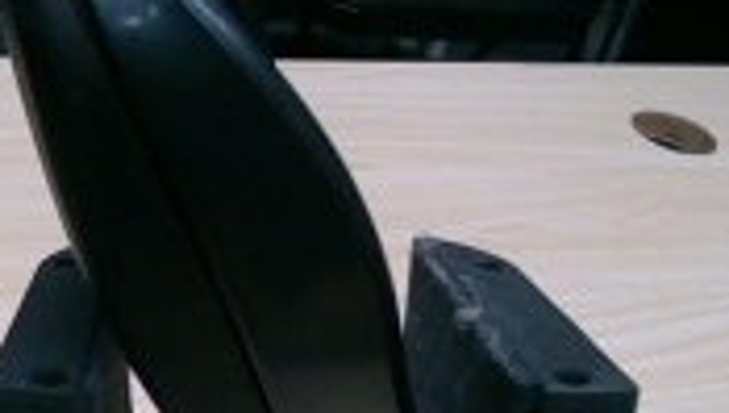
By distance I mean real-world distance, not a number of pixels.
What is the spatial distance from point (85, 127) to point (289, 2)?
1.305 m

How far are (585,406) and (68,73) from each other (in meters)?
0.052

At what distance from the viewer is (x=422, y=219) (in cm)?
44.6

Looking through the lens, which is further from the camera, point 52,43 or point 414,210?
point 414,210

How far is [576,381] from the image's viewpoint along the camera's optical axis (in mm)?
84

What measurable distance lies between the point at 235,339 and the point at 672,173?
0.490 metres

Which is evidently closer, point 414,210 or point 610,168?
point 414,210

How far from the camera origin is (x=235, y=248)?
0.077m

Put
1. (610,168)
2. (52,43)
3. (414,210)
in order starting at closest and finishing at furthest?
1. (52,43)
2. (414,210)
3. (610,168)

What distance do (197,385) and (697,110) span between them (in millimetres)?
578

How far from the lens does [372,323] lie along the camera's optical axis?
0.084m

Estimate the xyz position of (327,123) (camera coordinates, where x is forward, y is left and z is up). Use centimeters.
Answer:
(50.0, 2.2, 4.4)

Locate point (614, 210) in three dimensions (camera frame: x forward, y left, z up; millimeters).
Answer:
(490, -124, -4)

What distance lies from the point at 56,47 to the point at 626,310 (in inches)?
15.03

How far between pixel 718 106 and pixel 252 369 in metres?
0.592

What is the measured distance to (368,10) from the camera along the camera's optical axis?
1278 millimetres

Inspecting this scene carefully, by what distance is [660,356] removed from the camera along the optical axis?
1.311ft

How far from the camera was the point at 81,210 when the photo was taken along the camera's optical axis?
77 mm

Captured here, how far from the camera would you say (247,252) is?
0.078 metres

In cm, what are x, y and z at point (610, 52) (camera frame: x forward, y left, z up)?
(146.5, -35.6, 22.4)

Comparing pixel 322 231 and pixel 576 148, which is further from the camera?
pixel 576 148

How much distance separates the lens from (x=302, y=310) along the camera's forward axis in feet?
0.267

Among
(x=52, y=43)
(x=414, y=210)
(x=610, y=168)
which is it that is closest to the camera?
(x=52, y=43)
